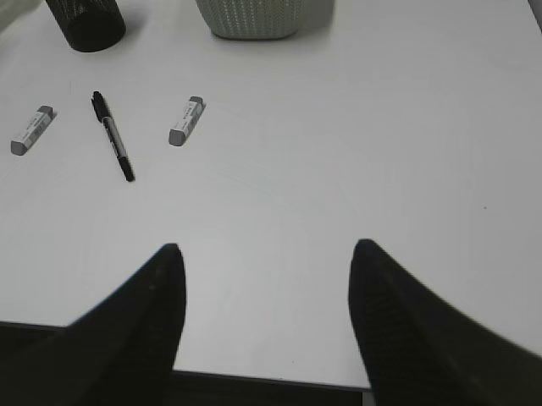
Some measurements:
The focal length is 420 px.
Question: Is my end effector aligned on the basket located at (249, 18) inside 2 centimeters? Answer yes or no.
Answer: no

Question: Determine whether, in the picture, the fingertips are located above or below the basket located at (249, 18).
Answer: below

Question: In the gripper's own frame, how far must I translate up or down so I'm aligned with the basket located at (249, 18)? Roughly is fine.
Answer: up: 5 centimeters

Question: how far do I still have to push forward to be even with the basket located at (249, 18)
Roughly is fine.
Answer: 43 centimeters

